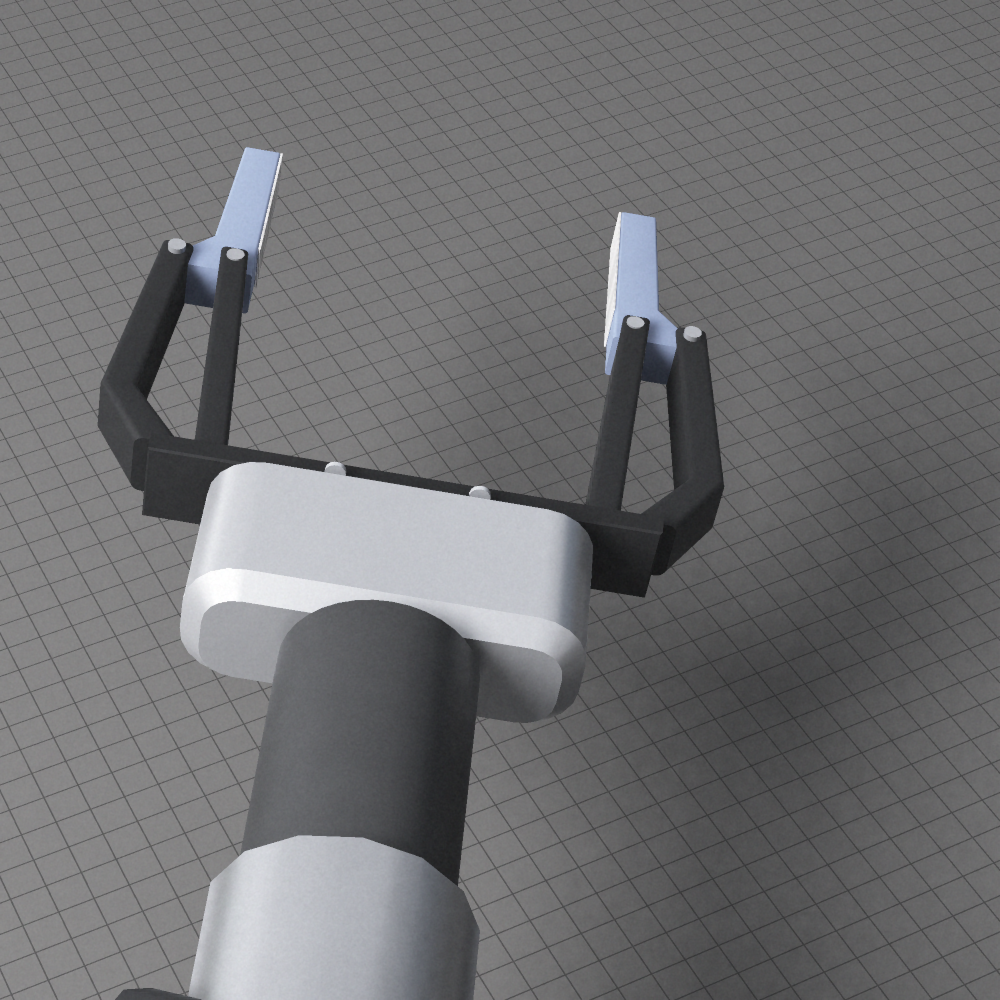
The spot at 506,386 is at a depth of 802 mm.
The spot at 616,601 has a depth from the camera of 732 mm.
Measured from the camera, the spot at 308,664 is 552 mm away.
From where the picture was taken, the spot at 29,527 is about 757 mm away.
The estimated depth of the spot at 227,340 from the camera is 636 mm.
